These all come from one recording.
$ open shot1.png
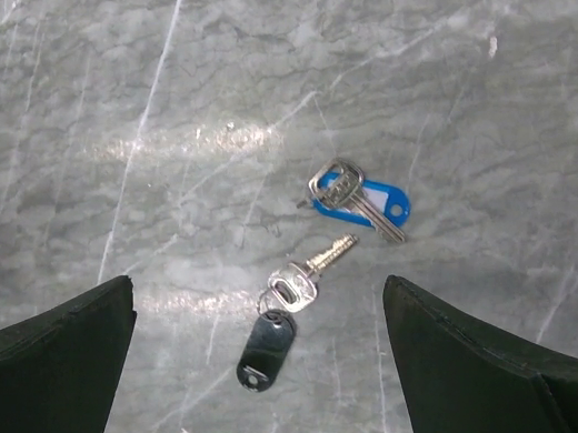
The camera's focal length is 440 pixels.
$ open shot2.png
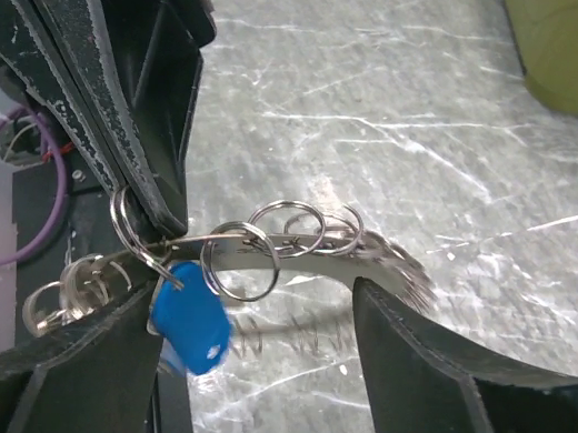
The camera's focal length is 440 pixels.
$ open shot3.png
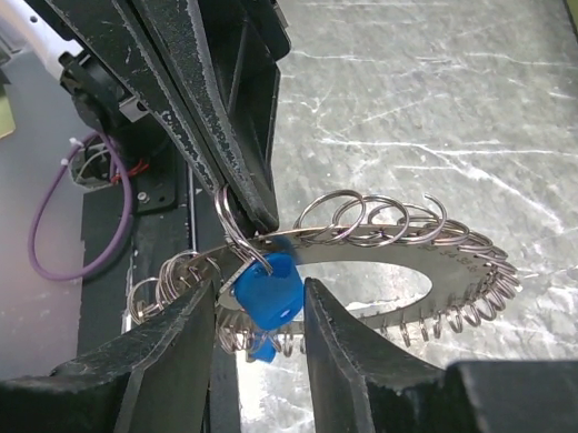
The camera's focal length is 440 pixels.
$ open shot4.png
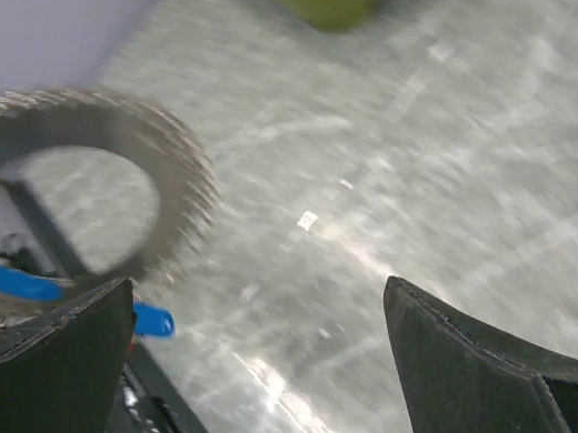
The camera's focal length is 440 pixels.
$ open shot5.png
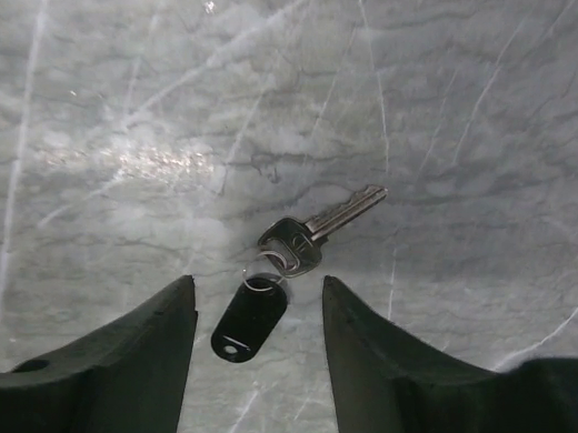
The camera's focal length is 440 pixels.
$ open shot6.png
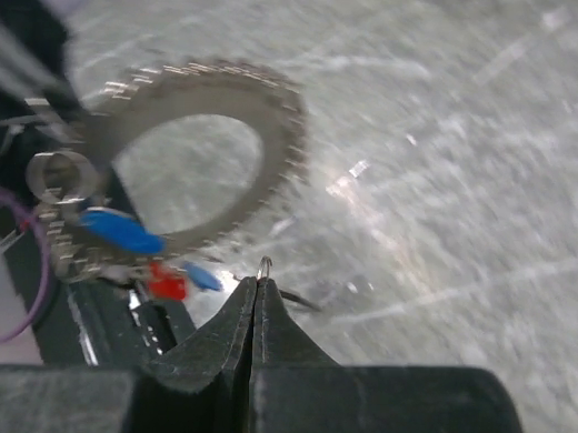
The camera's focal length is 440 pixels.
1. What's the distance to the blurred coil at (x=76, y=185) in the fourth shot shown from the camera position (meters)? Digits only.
0.616
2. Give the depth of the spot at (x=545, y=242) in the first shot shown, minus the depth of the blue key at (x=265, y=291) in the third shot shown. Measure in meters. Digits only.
0.066
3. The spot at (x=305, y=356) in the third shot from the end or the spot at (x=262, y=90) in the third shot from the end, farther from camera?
spot at (x=262, y=90) in the third shot from the end
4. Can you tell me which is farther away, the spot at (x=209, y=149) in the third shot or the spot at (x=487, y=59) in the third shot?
spot at (x=487, y=59) in the third shot
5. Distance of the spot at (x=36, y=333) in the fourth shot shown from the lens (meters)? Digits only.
0.092
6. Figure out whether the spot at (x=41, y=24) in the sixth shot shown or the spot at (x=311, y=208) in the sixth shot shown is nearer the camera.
spot at (x=41, y=24) in the sixth shot shown
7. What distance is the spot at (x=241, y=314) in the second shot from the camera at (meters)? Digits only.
0.391
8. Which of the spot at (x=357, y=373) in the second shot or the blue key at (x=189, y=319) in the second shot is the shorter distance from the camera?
blue key at (x=189, y=319) in the second shot
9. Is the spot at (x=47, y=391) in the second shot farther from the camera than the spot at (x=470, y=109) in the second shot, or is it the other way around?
spot at (x=470, y=109) in the second shot
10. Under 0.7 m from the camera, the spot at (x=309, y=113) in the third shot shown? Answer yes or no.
Yes.
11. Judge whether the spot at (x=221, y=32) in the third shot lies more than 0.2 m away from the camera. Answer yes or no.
No.
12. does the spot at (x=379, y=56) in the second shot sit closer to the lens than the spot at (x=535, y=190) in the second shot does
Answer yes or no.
No.
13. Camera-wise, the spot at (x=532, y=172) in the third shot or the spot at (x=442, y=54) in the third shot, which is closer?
spot at (x=532, y=172) in the third shot
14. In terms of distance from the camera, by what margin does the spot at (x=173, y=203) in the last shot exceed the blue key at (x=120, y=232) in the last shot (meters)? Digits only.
0.244
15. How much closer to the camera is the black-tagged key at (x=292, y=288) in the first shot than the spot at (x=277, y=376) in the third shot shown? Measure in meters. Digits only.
0.143
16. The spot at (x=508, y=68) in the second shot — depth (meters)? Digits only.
0.490
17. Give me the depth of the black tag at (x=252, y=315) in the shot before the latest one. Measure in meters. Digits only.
0.184
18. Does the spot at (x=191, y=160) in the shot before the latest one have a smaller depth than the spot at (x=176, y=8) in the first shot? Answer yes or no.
Yes.
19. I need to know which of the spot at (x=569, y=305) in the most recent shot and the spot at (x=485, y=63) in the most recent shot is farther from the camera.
spot at (x=485, y=63) in the most recent shot
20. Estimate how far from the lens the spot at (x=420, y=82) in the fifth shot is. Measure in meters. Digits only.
0.148
